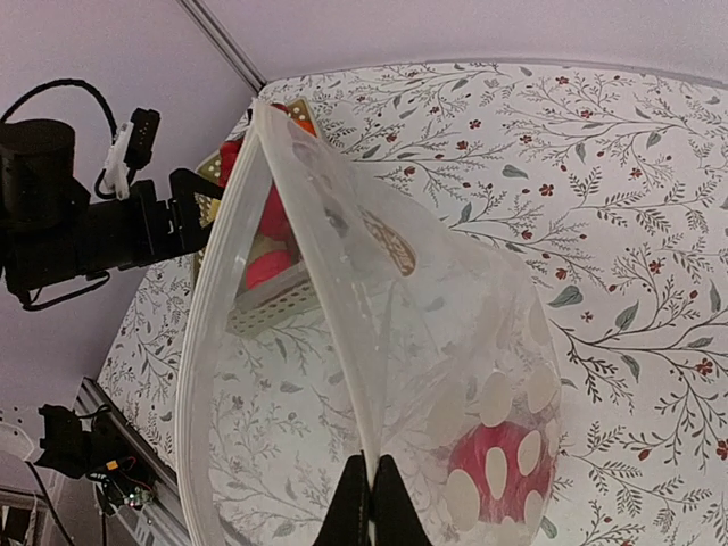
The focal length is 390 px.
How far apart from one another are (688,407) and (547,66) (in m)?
0.465

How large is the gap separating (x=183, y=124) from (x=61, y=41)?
308 mm

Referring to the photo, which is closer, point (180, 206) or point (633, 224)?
point (180, 206)

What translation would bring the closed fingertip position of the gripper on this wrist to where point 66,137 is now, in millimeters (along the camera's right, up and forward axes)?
(-199, 141, 99)

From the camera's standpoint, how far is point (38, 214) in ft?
0.625

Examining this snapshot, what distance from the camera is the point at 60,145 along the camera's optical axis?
18.4 centimetres

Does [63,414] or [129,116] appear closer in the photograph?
[63,414]

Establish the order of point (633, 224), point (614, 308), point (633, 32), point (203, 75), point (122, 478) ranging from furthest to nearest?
point (203, 75)
point (122, 478)
point (633, 32)
point (633, 224)
point (614, 308)

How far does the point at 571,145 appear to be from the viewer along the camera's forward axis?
0.390 metres

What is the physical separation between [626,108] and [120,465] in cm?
81.2

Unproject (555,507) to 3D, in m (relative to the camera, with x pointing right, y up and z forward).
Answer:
(0.154, -0.193, 0.249)

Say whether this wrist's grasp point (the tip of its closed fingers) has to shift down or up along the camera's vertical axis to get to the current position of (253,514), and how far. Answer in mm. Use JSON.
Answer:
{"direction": "down", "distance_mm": 193}

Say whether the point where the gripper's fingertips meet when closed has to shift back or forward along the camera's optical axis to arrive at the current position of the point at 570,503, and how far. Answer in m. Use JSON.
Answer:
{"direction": "forward", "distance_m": 0.153}

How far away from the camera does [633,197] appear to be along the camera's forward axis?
0.333 metres

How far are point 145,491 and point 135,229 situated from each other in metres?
0.373

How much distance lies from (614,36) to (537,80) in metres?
0.137

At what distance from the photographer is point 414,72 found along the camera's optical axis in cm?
56.6

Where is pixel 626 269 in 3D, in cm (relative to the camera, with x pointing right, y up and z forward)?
(24.5, 0.2, 30.9)

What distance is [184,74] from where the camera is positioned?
0.658 meters

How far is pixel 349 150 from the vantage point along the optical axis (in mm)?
538

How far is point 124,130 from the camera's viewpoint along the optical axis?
0.919 feet

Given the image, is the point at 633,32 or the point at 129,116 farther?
the point at 129,116

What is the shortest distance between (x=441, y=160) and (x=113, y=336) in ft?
2.206

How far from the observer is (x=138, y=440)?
1.509 ft

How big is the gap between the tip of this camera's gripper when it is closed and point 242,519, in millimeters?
334

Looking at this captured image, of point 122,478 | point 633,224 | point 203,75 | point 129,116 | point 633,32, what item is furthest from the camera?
point 203,75

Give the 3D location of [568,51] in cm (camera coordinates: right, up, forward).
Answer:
(29.2, 31.7, 44.6)
